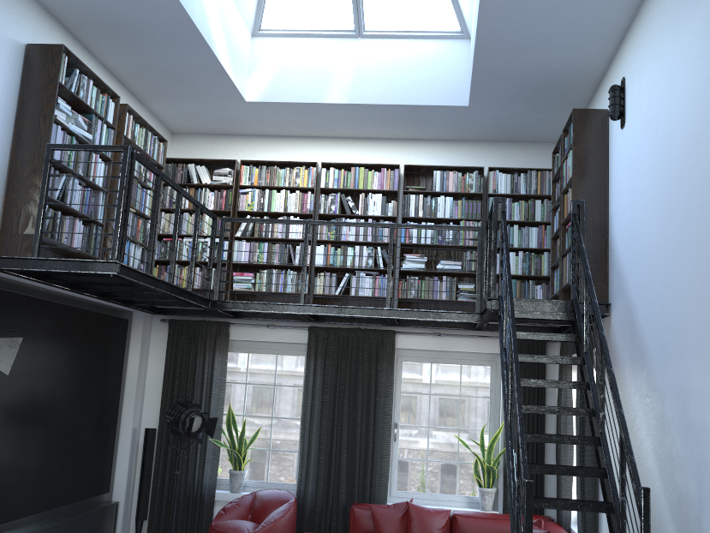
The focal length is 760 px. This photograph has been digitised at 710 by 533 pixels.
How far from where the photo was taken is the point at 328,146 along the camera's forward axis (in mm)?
8552

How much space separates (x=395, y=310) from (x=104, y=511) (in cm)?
348

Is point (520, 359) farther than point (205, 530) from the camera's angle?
No

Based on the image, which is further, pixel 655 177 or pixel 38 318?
pixel 38 318

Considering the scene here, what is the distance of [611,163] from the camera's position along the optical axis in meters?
6.08

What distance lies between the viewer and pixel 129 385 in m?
8.09

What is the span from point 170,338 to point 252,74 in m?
2.95

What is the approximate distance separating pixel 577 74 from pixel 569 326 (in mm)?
2462

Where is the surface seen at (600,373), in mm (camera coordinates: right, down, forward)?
(1557, 675, 4790)

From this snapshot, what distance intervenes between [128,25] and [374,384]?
4.18 meters

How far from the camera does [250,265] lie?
8.20 m

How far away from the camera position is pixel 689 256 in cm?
404

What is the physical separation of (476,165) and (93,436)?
15.9 ft

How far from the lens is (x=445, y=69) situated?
24.5 feet

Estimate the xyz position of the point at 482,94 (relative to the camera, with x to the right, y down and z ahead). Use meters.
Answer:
(1.20, -1.61, 7.07)

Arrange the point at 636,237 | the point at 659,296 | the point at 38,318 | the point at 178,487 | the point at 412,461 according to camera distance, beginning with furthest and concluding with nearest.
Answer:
the point at 412,461, the point at 178,487, the point at 38,318, the point at 636,237, the point at 659,296

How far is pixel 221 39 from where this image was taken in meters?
6.73

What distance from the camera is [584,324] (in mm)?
5387

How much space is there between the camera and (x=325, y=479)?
25.9 ft

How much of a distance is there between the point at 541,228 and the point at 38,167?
191 inches

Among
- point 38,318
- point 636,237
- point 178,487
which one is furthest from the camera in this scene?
point 178,487

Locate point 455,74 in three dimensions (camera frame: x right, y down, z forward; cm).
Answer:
(99, -189, 743)
